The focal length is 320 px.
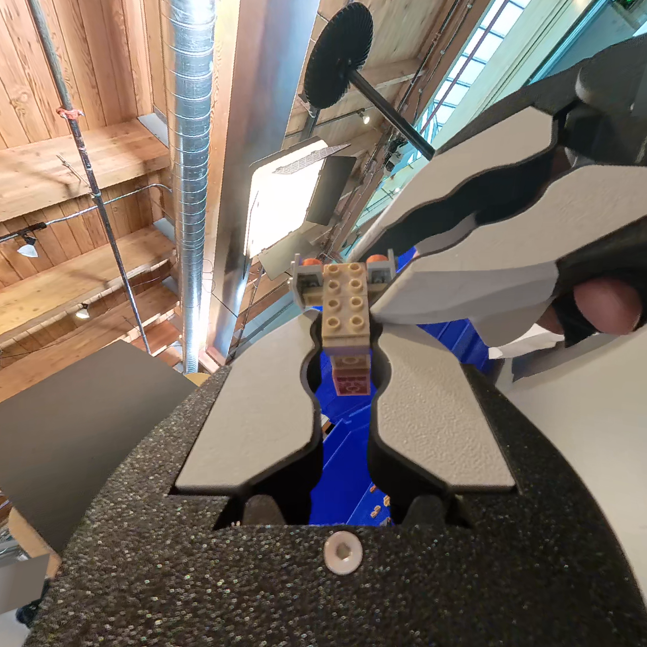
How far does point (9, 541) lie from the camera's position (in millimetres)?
5063

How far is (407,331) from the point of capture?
0.107 metres

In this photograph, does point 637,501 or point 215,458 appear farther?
point 637,501

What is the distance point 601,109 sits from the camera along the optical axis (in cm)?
10.5

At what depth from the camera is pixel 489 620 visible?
0.130 feet

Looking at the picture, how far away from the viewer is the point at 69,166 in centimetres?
239.6

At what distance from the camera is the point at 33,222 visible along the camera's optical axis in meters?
2.826

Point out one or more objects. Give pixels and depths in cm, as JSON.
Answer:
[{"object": "wooden ceiling", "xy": [68, 179], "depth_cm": 237.6}, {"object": "silver duct", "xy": [190, 159], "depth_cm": 236.8}, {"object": "white table", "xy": [605, 469], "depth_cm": 21.1}, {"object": "brick assembly", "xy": [344, 303], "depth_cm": 11.9}, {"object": "pink block", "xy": [351, 382], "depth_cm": 13.3}]

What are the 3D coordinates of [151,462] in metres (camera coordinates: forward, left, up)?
(0.069, 0.035, -0.030)

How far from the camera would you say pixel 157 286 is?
479.2 cm

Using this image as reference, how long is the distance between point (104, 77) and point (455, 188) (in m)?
3.220

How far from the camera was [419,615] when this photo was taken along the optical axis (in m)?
0.041

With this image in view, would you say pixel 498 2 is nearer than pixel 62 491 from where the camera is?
No

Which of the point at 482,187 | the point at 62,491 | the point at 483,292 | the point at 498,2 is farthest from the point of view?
the point at 498,2

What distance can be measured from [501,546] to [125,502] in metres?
0.067

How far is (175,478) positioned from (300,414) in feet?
0.094

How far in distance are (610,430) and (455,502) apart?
0.270 m

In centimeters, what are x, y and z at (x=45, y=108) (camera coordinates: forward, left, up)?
(230.7, 178.7, 139.2)
